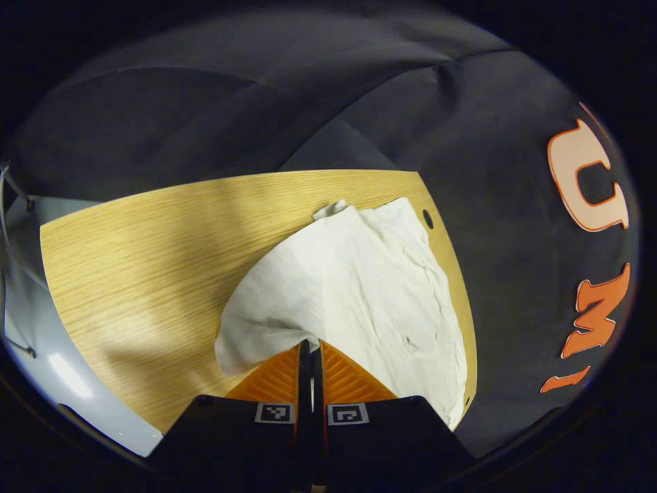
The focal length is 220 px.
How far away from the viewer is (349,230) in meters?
0.267

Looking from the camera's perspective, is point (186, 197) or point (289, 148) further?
point (289, 148)

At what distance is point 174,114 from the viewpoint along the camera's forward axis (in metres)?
0.317

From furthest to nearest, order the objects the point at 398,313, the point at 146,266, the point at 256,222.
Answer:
the point at 398,313, the point at 256,222, the point at 146,266

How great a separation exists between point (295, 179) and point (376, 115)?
458 millimetres

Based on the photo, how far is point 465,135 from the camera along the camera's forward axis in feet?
1.496

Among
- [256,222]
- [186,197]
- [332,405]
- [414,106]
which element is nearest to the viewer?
[332,405]

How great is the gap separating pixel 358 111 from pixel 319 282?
559mm

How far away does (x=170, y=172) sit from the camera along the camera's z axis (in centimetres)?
52.0

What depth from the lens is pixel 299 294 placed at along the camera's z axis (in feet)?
0.606

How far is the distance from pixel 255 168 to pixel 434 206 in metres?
0.627

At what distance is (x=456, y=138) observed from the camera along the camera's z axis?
47.9 cm

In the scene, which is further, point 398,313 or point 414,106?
point 414,106

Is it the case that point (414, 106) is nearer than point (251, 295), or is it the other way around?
point (251, 295)

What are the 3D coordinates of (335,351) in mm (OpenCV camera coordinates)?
(5, 72, 119)

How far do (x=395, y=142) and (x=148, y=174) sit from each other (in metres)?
0.777

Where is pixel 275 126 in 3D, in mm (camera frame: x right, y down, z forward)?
(-139, -380, 510)

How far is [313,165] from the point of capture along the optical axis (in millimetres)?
663

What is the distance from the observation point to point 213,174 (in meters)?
0.628

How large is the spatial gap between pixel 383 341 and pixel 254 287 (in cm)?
18.4

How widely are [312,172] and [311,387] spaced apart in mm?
264

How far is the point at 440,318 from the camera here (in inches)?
15.30

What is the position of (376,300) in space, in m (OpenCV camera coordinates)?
(0.061, 0.077, 0.263)
